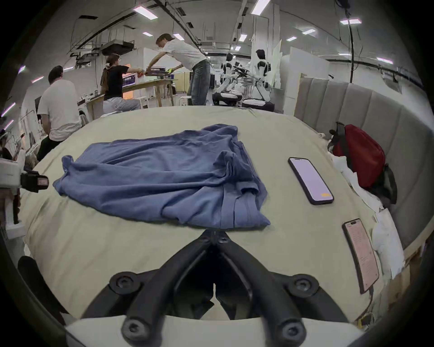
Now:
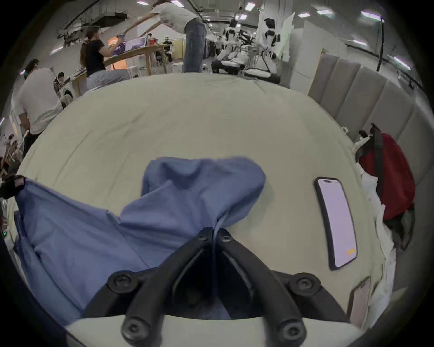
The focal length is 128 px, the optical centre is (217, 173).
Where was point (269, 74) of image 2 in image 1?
[264, 102]
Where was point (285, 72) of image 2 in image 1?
[279, 99]
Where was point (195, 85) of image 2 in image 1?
[205, 115]
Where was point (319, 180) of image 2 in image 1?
[291, 159]
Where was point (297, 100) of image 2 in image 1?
[282, 120]
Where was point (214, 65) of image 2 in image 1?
[215, 98]
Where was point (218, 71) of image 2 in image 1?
[218, 103]
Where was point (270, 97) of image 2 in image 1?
[259, 120]
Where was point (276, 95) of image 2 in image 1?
[265, 118]
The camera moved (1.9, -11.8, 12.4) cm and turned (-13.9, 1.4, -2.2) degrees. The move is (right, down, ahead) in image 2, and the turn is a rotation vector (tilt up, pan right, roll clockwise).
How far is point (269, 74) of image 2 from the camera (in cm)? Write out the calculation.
Match in image 1: (264, 102)
Lens distortion: too large to triangulate
Depth ≈ 179.9 cm
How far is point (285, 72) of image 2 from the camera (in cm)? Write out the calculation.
Match in image 1: (279, 99)
Lens distortion: too large to triangulate
Depth ≈ 200.7 cm
